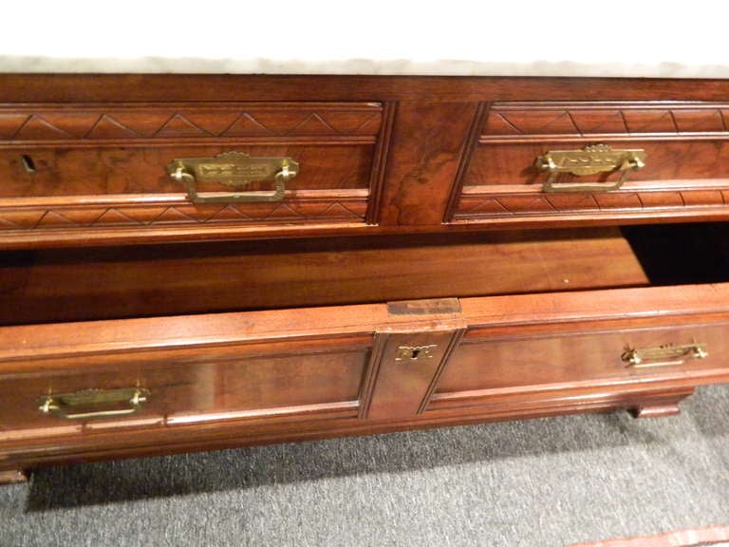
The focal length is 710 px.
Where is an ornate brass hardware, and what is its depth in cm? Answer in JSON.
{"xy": [233, 176], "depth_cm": 65.1}
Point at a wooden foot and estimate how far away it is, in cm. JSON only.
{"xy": [660, 405], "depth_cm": 105.2}
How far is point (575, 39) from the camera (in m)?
0.588
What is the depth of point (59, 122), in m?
0.583
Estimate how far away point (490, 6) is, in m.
0.600
